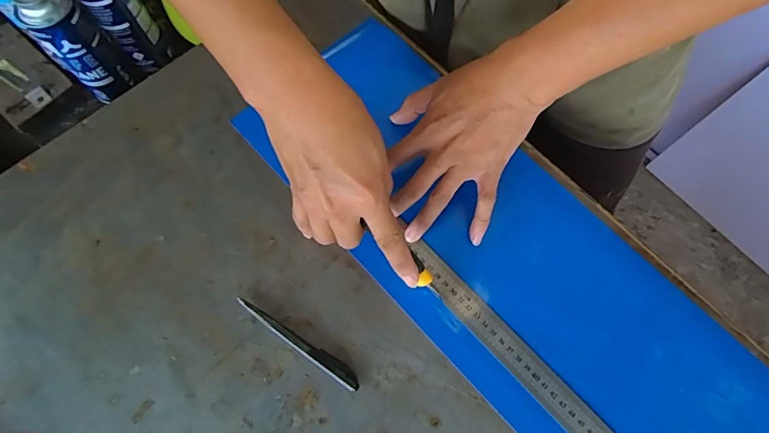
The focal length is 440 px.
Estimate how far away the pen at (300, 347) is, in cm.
38.4
